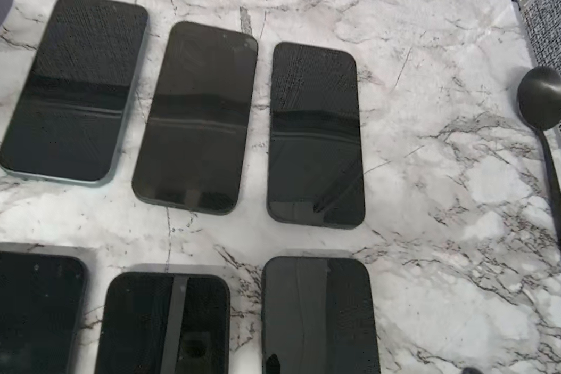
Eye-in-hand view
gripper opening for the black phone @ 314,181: 70 mm
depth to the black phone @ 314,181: 256 mm
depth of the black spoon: 308 mm
